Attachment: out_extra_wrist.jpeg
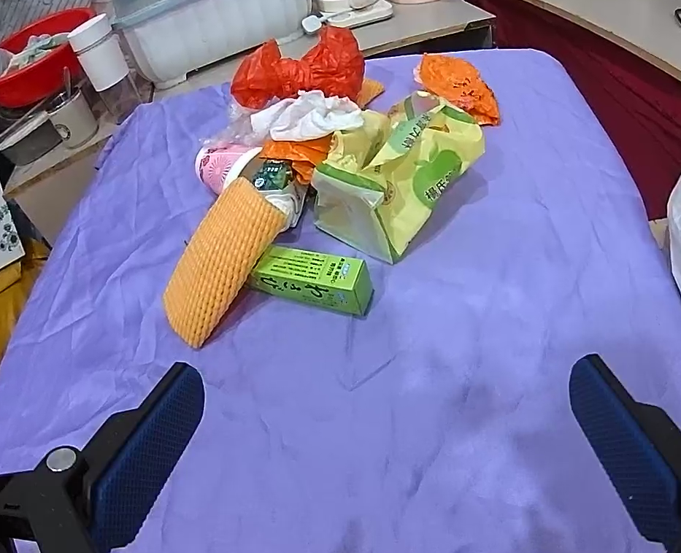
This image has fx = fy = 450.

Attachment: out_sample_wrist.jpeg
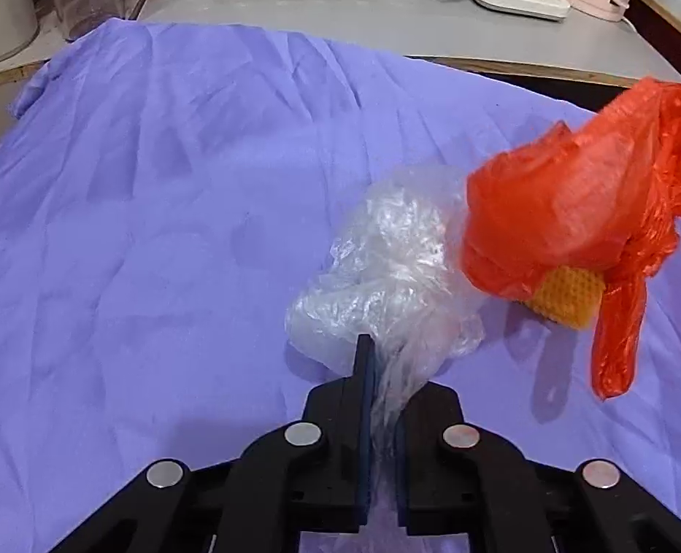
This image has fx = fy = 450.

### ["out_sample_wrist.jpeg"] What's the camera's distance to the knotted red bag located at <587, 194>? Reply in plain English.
9.9 cm or so.

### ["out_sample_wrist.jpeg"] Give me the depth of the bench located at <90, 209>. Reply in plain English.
Roughly 20.4 cm from the viewpoint.

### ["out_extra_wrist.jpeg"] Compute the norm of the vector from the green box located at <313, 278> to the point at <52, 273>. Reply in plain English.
Roughly 36.5 cm in a straight line.

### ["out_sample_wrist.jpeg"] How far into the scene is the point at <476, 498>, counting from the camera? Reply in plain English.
Maybe 6.7 cm.

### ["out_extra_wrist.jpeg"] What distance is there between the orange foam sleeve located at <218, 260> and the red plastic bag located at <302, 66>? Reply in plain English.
roughly 27.6 cm

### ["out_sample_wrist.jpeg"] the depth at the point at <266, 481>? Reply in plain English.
Maybe 6.9 cm.

